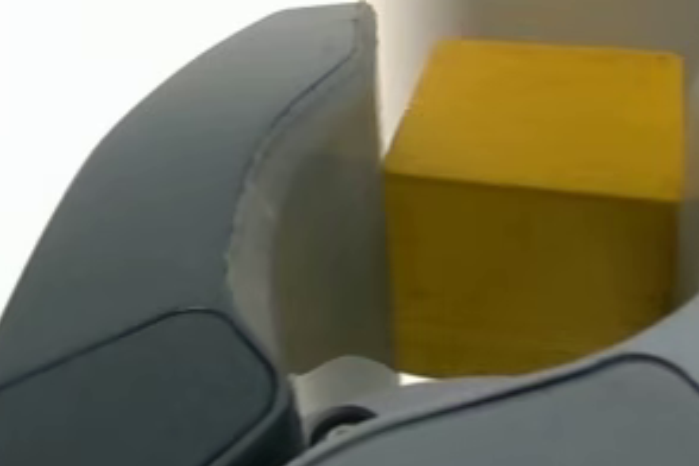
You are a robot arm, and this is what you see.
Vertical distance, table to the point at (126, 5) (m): 0.00
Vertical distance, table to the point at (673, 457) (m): 0.12
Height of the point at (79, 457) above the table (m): 0.13
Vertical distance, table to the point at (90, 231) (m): 0.11
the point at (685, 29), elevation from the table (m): 0.00
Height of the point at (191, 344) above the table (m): 0.12
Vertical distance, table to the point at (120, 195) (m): 0.10
